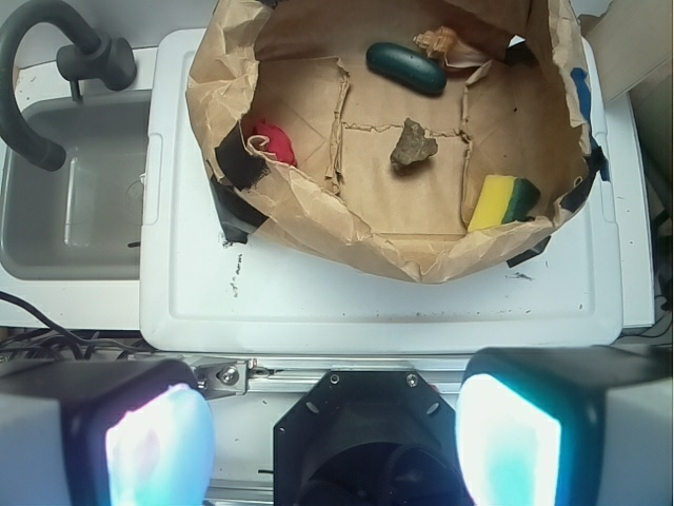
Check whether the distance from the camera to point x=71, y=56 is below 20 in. Yes.
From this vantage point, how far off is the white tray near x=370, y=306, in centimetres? 28.9
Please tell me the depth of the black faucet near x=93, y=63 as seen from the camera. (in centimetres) 29.8
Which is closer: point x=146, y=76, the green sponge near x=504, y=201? green sponge near x=504, y=201
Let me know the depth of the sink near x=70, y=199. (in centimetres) 38.5
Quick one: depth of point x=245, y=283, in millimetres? 296
